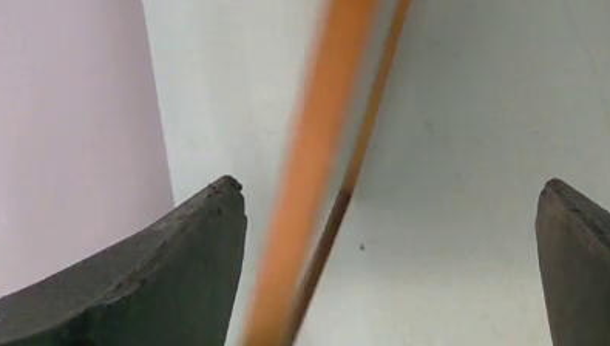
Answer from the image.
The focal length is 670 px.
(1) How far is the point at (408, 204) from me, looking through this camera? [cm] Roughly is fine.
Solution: Close to 62 cm.
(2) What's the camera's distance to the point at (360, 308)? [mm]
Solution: About 692 mm.
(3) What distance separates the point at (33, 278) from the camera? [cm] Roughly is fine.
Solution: About 94 cm.
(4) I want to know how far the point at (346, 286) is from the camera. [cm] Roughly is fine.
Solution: Estimated at 70 cm.
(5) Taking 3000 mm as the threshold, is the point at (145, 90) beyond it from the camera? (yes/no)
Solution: No.
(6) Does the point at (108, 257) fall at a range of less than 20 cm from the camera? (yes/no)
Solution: Yes.
